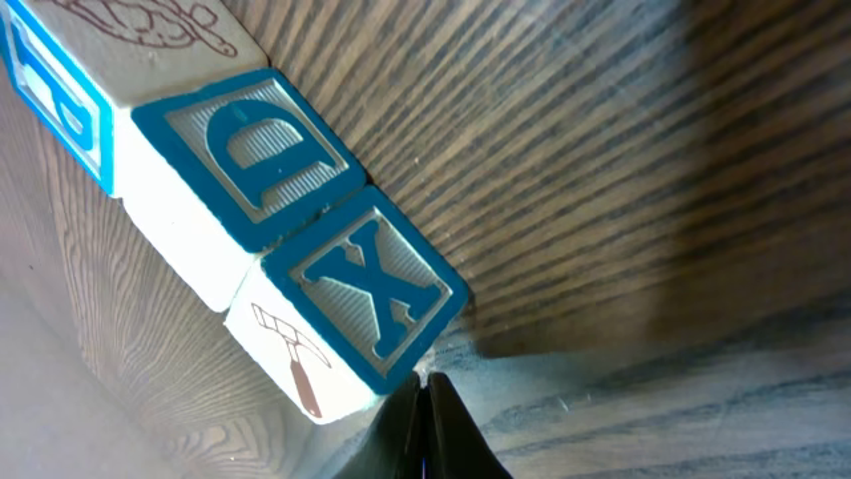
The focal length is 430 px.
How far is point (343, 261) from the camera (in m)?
0.08
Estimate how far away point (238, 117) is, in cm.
7.5
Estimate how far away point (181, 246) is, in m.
0.08
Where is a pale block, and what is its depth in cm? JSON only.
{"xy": [355, 281], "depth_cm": 7.5}
